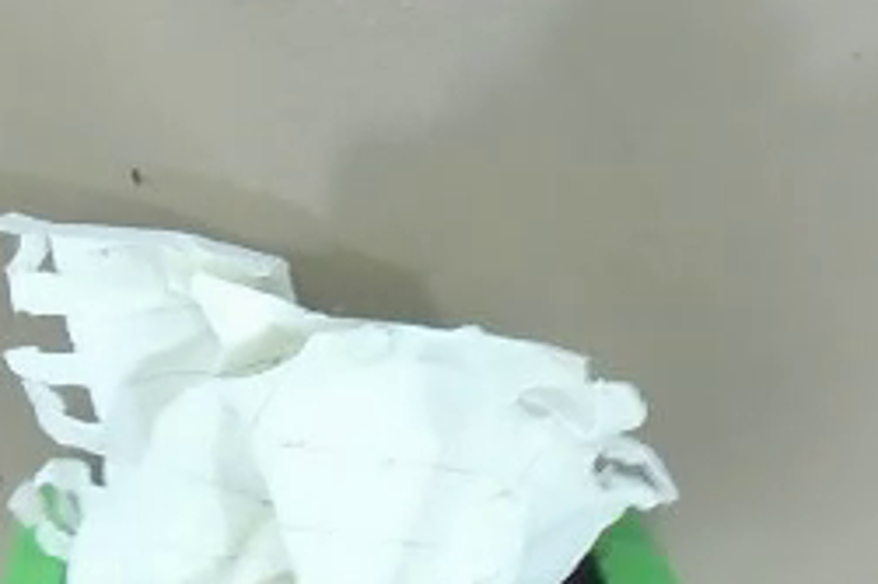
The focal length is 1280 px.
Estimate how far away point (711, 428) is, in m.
0.14
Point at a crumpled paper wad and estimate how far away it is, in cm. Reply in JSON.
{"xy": [320, 557], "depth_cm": 11.7}
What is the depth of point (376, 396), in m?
0.12
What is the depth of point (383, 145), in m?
0.13
